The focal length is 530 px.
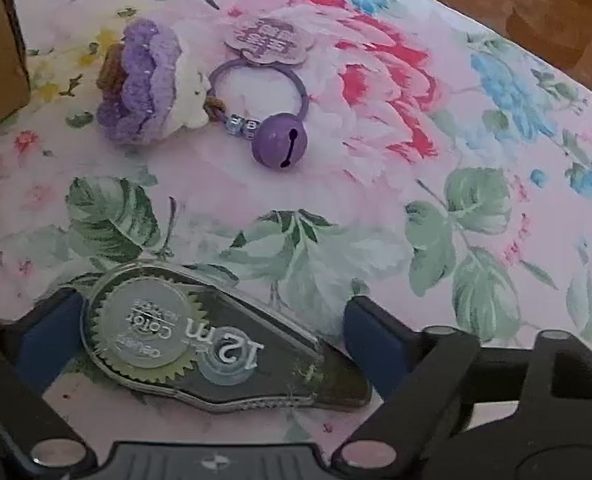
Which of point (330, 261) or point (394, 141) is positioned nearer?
point (330, 261)

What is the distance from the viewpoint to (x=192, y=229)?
6.91 inches

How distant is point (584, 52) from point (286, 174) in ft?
0.687

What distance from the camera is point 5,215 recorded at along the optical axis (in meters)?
0.166

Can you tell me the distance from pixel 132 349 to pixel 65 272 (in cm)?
4.2

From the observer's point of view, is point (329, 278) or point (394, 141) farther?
point (394, 141)

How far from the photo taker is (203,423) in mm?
144

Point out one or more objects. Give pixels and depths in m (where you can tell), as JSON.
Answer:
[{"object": "purple crochet keychain", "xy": [149, 84], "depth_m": 0.163}, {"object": "clear correction tape dispenser", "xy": [204, 345]}, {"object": "flowered cloth", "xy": [375, 147], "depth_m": 0.204}]

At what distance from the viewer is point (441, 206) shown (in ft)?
0.637

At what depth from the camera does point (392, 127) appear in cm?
20.9

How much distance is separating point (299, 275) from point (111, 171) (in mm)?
78

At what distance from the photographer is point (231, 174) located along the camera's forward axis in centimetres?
18.8

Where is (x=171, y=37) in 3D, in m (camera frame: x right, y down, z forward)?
(-0.043, -0.072, 0.174)

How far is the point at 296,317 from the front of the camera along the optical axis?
0.165m

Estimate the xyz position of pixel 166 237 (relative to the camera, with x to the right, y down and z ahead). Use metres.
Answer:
(-0.043, -0.001, 0.172)

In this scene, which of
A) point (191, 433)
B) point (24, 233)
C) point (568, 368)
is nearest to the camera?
point (568, 368)

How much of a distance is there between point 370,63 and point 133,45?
0.360 feet

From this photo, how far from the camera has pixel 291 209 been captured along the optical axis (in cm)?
18.4
